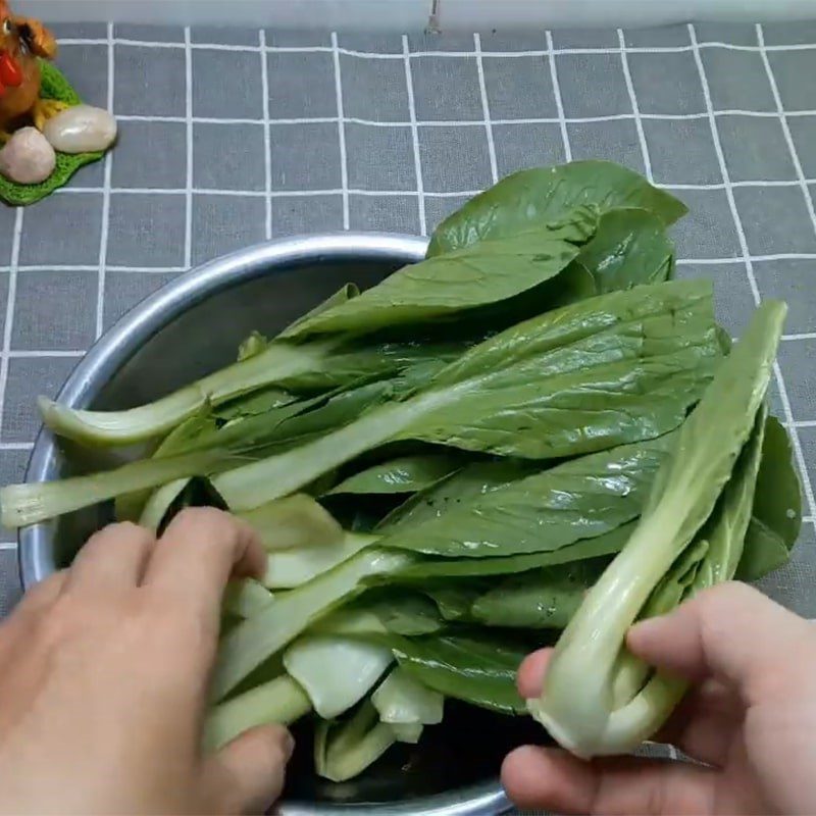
How far is the green leafy vegetable seen at (536, 391) from me, looking through this camera?

Around 60.9 centimetres

Guess how far the bok choy seen at (658, 549) is from the lens.

Around 53.9 centimetres

Range to the surface at (384, 654)?

Around 61.0 centimetres

